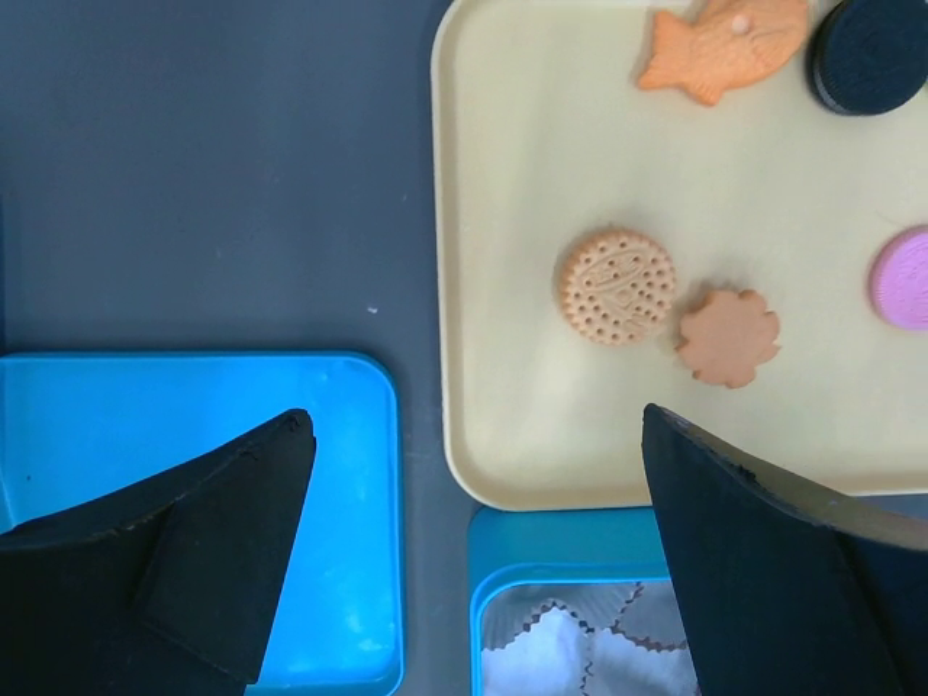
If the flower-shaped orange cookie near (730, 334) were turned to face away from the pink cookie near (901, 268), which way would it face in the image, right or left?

left

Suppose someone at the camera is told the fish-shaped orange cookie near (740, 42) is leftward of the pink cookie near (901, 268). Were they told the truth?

yes

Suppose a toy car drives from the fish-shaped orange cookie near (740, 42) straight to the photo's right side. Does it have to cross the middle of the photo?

no

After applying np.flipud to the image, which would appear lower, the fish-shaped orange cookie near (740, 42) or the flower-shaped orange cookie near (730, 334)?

the fish-shaped orange cookie

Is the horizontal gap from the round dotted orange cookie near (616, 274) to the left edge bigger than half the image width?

yes

